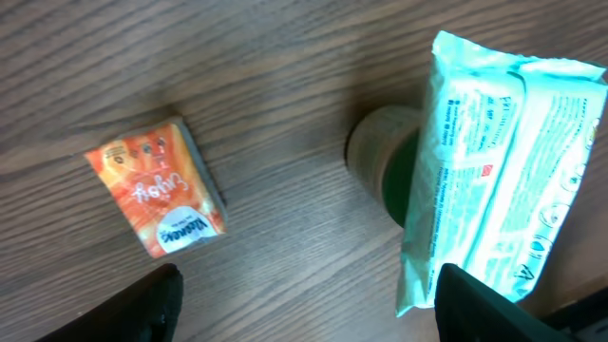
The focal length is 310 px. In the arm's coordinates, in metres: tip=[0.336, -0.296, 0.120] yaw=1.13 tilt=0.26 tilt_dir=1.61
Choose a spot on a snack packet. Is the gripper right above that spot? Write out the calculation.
Snack packet: at (514, 107)
Going straight down, the gripper lands at: (261, 161)
Gap right in the picture ≈ 0.083 m
Gap up in the picture ≈ 0.049 m
Picture right, in the arm's axes = (cos(yaw), sin(yaw)) = (cos(1.13), sin(1.13)) = (0.427, 0.904)
Picture up, in the arm's axes = (-sin(yaw), cos(yaw)) = (-0.904, 0.427)
Move = gap right × picture right + gap up × picture up = 0.083 × (0.427, 0.904) + 0.049 × (-0.904, 0.427) = (-0.009, 0.096) m
Goal = tip + move = (0.336, -0.296) + (-0.009, 0.096) = (0.327, -0.200) m
Distance to move = √((-0.009)² + 0.096²) = 0.096 m
Lined up (within 0.02 m)? 0.096 ≥ 0.02, so no
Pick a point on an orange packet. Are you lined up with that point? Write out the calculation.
Orange packet: at (148, 166)
Going straight down, the gripper lands at: (261, 161)
Gap right in the picture ≈ -0.065 m
Gap up in the picture ≈ 0.009 m
Picture right, in the arm's axes = (cos(yaw), sin(yaw)) = (cos(1.13), sin(1.13)) = (0.427, 0.904)
Picture up, in the arm's axes = (-sin(yaw), cos(yaw)) = (-0.904, 0.427)
Move = gap right × picture right + gap up × picture up = -0.065 × (0.427, 0.904) + 0.009 × (-0.904, 0.427) = (-0.036, -0.055) m
Goal = tip + move = (0.336, -0.296) + (-0.036, -0.055) = (0.300, -0.351) m
Distance to move = √((-0.036)² + (-0.055)²) = 0.066 m
Lined up (within 0.02 m)? 0.066 ≥ 0.02, so no
